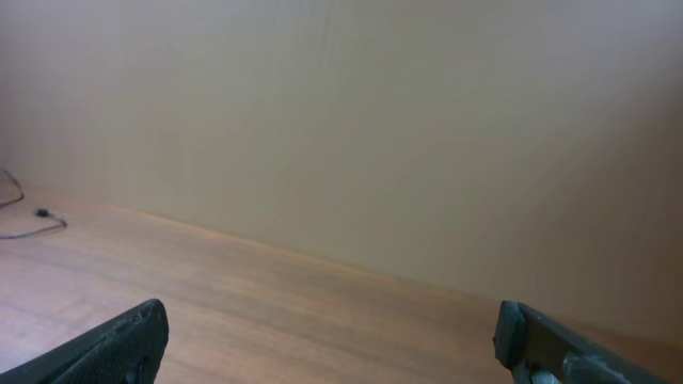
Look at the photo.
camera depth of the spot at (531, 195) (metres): 0.567
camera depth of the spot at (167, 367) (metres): 0.381
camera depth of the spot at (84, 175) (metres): 0.778
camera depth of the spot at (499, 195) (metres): 0.579
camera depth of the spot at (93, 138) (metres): 0.746
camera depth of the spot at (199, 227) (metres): 0.724
